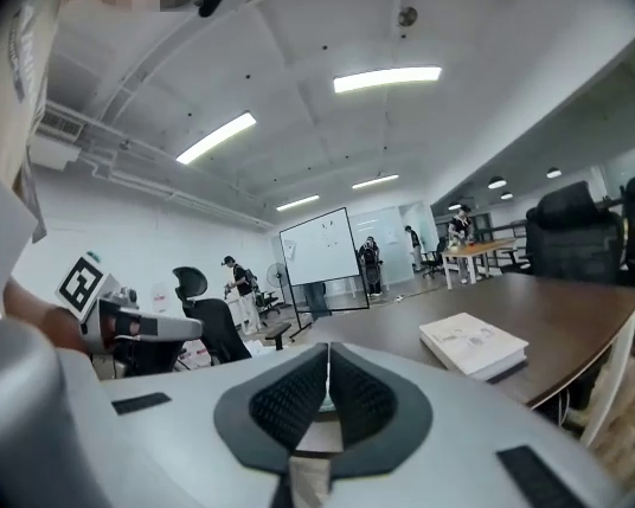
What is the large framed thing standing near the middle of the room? A whiteboard
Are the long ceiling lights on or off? On
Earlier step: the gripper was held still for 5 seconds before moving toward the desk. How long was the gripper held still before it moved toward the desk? It was held still for 5 seconds.
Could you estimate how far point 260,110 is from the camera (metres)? 2.47 m
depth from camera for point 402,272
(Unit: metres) 4.87 m
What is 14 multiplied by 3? 42
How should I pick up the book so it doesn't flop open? Grip it firmly by its spine
